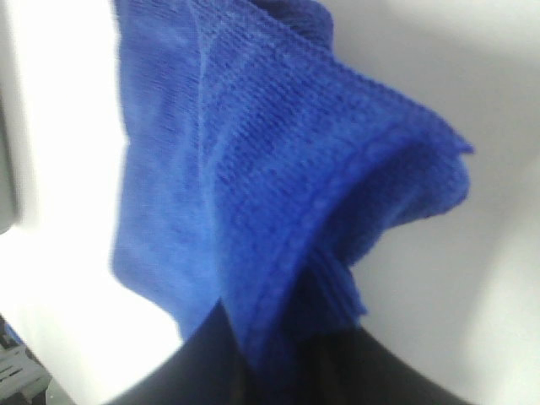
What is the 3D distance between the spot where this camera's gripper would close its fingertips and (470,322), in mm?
68

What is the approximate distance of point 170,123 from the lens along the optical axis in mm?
178

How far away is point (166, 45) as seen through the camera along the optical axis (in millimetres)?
166

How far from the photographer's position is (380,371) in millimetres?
69

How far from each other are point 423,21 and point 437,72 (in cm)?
1.4

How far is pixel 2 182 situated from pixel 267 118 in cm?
32.5

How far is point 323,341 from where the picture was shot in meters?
0.08

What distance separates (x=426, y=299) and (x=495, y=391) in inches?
1.39

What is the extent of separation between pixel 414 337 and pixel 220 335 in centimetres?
9.7

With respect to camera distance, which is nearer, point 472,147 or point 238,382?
point 238,382

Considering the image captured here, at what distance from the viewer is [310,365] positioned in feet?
0.26

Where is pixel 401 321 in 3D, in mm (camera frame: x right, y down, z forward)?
(47, 48, 153)

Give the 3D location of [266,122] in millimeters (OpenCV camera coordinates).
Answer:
(-1, -13, 86)

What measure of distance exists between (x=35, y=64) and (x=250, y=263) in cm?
25.0

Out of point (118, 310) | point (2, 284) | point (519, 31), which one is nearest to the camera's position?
point (519, 31)

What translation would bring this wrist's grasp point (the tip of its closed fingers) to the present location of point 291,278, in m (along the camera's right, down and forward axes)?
(0.004, -0.015, -0.046)

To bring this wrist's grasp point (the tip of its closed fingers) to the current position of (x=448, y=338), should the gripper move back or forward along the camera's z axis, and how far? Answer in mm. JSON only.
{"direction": "forward", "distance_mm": 24}

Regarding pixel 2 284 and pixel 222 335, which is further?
pixel 2 284

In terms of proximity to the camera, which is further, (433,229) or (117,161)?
(117,161)

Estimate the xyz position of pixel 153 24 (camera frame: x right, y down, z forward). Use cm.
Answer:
(-4.6, -6.4, 16.7)

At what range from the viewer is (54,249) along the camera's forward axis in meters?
0.33

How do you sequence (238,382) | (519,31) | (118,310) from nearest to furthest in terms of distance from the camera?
1. (238,382)
2. (519,31)
3. (118,310)

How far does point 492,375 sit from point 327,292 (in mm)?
94

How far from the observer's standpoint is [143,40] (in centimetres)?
17.2

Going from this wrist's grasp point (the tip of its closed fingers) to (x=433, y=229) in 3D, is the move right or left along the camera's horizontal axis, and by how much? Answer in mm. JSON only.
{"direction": "right", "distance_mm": 52}

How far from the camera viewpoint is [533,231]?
11.8 centimetres

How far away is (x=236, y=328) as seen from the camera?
83 mm
